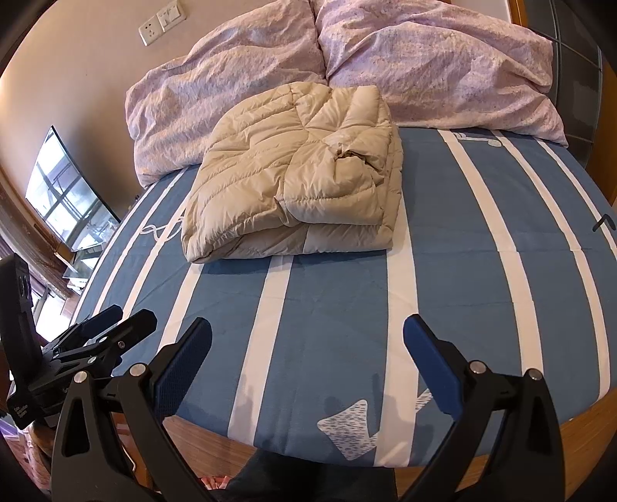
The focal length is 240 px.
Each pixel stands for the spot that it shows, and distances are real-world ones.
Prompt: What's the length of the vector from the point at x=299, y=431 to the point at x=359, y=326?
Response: Around 105 mm.

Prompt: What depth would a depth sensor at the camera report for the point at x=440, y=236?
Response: Around 229 mm.

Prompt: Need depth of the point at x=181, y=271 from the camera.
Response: Around 313 mm.

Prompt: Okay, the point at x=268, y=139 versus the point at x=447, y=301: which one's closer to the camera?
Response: The point at x=447, y=301.

